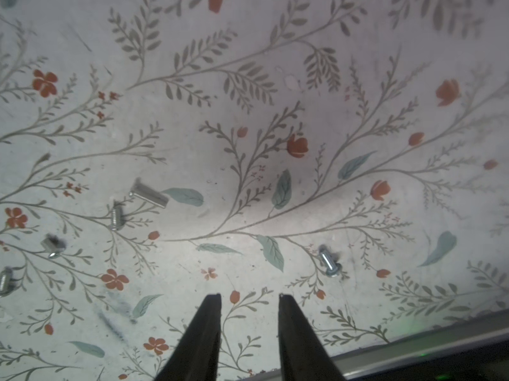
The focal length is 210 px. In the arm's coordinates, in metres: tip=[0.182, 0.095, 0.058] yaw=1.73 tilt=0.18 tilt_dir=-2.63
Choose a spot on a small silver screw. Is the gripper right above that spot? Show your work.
Small silver screw: pixel (116, 212)
Going straight down, the gripper lands at: (254, 244)
Gap right in the picture ≈ -0.087 m
Gap up in the picture ≈ 0.022 m
Picture right, in the arm's axes = (cos(yaw), sin(yaw)) = (cos(1.73), sin(1.73)) = (-0.159, 0.987)
Picture up, in the arm's axes = (-sin(yaw), cos(yaw)) = (-0.987, -0.159)
Move = gap right × picture right + gap up × picture up = -0.087 × (-0.159, 0.987) + 0.022 × (-0.987, -0.159) = (-0.008, -0.089) m
Goal = tip + move = (0.182, 0.095) + (-0.008, -0.089) = (0.174, 0.006) m
Distance to move = √((-0.008)² + (-0.089)²) = 0.089 m
Lined up (within 0.02 m)? 0.089 ≥ 0.02, so no
